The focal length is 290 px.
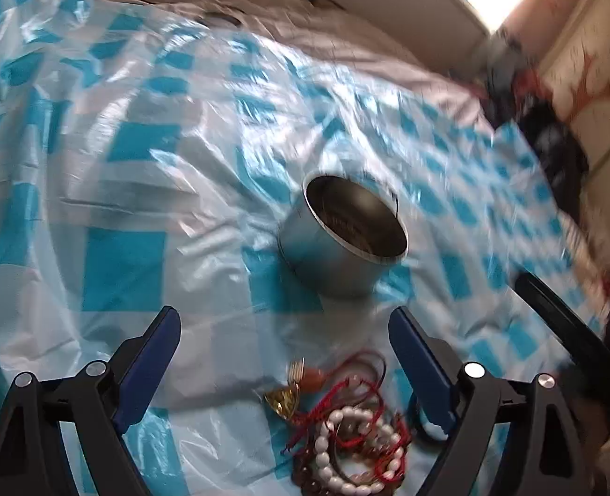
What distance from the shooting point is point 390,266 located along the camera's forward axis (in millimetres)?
203

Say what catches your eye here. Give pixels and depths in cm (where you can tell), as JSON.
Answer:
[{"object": "metal cup", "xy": [345, 235]}, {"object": "glossy checked plastic sheet", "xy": [121, 188], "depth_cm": 16.6}]

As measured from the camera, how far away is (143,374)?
7.4cm

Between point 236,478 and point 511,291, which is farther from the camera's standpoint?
point 511,291

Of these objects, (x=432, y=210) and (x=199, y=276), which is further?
(x=432, y=210)

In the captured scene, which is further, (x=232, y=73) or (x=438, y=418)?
(x=232, y=73)

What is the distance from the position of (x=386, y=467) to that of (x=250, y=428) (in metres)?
0.097

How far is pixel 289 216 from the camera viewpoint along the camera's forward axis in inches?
8.62

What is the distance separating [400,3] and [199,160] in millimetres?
1139

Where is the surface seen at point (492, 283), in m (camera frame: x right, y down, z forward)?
(0.264, 0.052, 0.341)

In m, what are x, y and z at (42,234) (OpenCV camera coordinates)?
(-0.157, -0.006, 0.119)

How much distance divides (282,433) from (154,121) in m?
0.260

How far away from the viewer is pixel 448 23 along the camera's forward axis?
0.848 metres

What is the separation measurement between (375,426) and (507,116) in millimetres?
1253

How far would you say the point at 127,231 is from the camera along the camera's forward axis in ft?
0.523

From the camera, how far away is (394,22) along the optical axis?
84.3 cm

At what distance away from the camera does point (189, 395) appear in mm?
136

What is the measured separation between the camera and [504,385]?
0.064 metres
